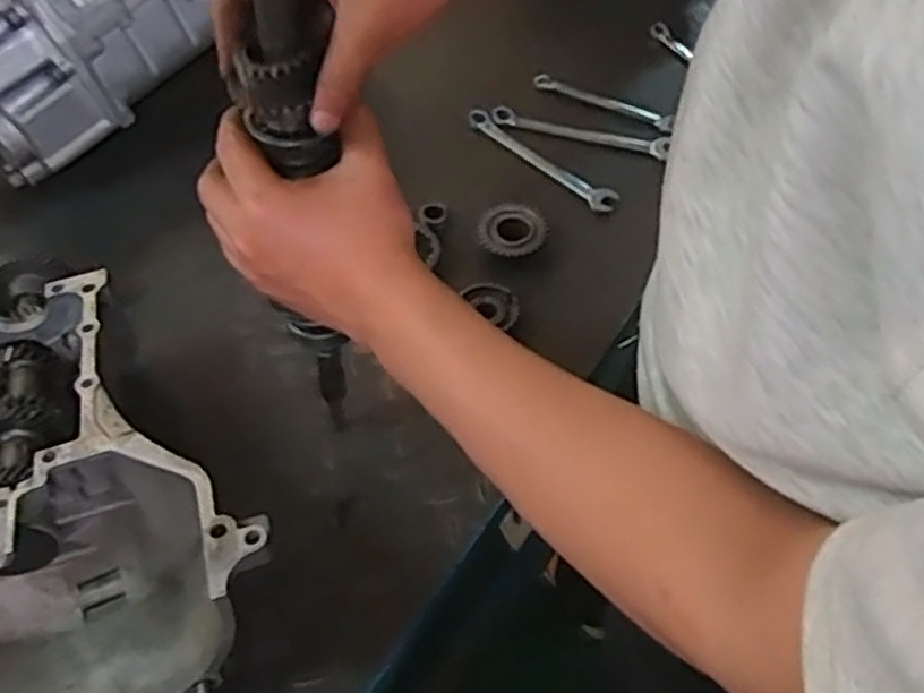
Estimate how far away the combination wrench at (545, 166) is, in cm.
84.6
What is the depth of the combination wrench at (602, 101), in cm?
89.6
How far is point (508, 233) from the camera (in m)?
0.757
